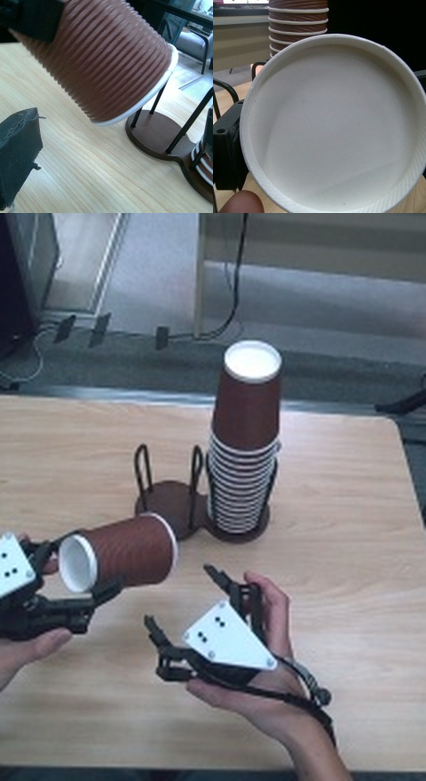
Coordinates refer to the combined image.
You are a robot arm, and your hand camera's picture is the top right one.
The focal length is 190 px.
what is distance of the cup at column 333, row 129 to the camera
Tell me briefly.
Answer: About 8.2 centimeters from the camera.
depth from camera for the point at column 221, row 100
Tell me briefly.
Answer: Roughly 43.2 centimeters from the viewpoint.
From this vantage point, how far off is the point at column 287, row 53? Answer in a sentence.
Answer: It's about 7.6 centimeters away.
